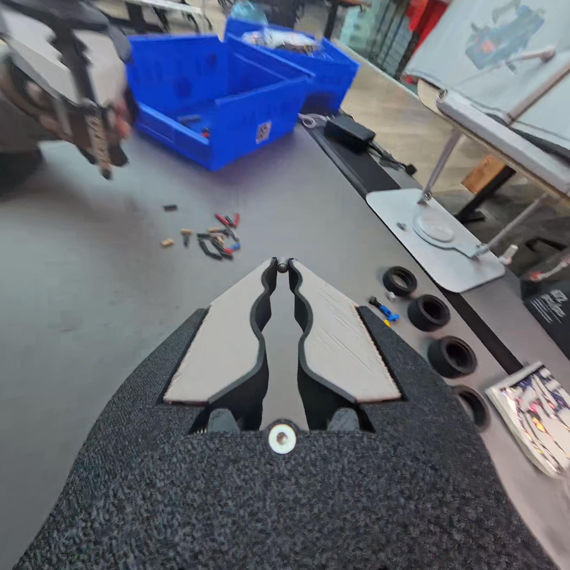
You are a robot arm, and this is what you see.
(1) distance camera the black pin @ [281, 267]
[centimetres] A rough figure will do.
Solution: 14 centimetres
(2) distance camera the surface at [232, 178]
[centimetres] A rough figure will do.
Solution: 38 centimetres
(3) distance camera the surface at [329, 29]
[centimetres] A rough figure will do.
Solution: 250 centimetres
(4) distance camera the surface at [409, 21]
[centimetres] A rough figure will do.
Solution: 385 centimetres
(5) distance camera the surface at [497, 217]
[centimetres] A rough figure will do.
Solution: 200 centimetres
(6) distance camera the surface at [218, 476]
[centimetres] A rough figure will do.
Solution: 5 centimetres
